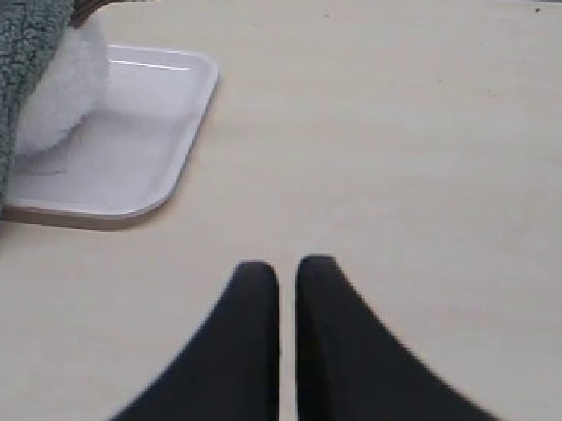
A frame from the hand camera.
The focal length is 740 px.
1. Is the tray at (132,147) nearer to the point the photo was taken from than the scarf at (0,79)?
No
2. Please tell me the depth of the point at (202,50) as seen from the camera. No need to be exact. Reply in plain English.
Somewhere near 57 cm.
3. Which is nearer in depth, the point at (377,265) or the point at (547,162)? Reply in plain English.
Going with the point at (377,265).
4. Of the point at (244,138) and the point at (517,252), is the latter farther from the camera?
No
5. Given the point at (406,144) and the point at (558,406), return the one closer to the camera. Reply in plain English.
That's the point at (558,406).
